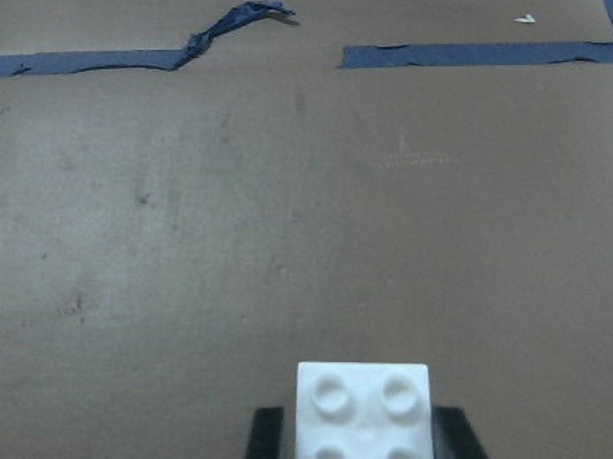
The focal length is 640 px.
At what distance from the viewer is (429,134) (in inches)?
8.40

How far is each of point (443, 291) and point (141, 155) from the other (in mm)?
106

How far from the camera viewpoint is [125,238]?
19.7 centimetres

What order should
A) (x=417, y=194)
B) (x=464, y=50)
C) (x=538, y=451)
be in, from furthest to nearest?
(x=464, y=50), (x=417, y=194), (x=538, y=451)

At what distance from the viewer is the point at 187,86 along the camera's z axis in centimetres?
22.4

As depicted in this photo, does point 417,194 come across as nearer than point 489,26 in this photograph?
Yes

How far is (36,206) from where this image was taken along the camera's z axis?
203 mm

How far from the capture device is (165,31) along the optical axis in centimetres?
23.6

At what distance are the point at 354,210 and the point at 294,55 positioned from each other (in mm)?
67

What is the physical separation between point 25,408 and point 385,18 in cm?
17.6

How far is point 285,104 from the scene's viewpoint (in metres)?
0.22

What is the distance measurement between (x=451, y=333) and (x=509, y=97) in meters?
0.09

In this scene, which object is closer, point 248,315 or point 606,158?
point 248,315

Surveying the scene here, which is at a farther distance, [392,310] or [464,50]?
[464,50]

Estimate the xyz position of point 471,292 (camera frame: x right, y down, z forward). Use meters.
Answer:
(0.048, 0.018, 0.187)

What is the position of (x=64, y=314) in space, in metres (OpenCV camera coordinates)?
(-0.070, 0.025, 0.187)

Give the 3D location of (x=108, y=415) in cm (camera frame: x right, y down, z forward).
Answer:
(-5.3, 5.0, 17.3)

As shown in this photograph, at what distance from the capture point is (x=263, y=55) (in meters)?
0.23

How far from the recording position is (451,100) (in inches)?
8.66

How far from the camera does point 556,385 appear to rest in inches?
6.88

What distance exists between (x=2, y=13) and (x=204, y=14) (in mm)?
77

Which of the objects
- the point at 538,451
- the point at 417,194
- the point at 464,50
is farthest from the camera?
the point at 464,50
